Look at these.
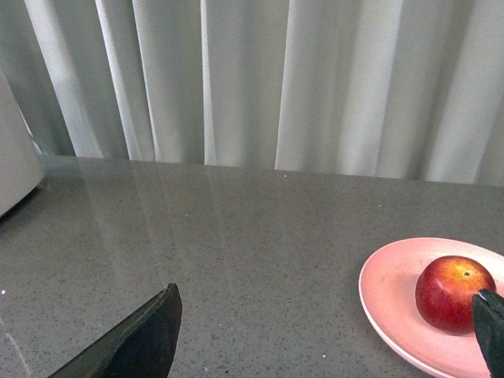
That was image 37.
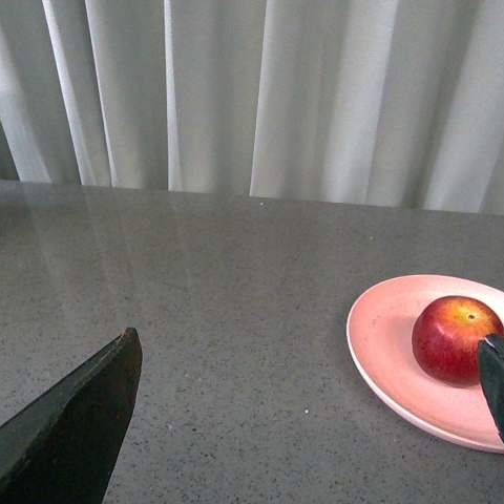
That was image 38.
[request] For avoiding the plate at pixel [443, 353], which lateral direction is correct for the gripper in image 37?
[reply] left
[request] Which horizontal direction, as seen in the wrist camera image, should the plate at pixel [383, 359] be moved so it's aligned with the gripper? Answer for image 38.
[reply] left
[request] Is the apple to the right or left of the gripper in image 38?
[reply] right
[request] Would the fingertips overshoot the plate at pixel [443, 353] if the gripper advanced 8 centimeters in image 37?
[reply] Nope
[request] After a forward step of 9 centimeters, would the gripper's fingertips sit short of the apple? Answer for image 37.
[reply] Yep
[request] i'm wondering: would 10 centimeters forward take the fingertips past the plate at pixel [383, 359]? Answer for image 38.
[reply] Nope
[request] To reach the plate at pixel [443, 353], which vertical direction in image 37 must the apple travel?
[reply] down
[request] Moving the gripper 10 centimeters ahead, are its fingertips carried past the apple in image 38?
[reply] Nope
